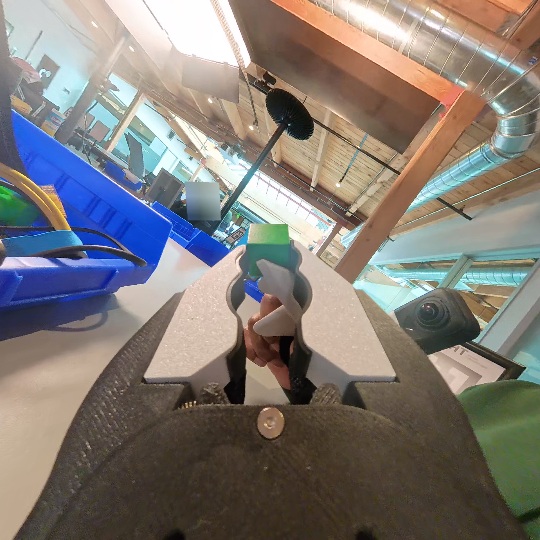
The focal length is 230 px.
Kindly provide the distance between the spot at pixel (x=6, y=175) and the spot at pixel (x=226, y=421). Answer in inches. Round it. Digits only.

11

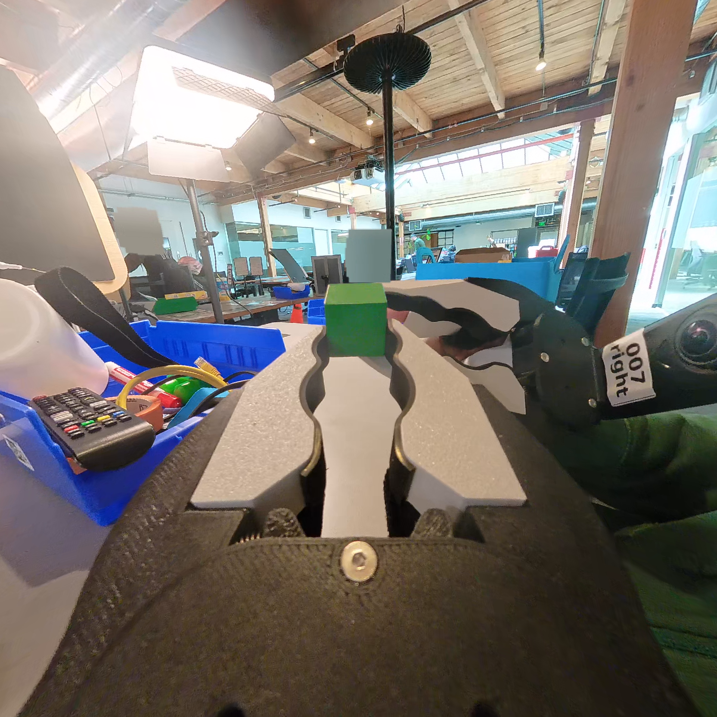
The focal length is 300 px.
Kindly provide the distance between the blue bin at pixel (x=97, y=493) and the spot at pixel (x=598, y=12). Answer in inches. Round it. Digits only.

219

